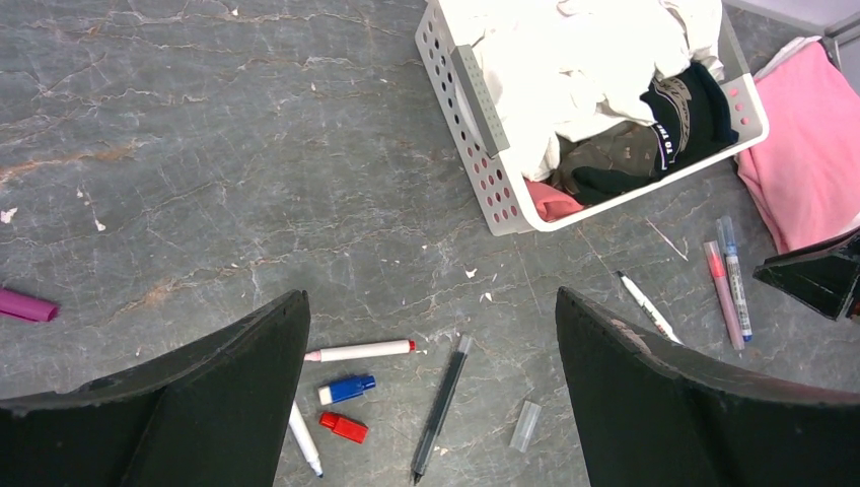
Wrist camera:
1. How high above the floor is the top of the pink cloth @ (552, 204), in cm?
~8.8 cm
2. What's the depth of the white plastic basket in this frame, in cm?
~34.0 cm
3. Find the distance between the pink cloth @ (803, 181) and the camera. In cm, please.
~50.4 cm
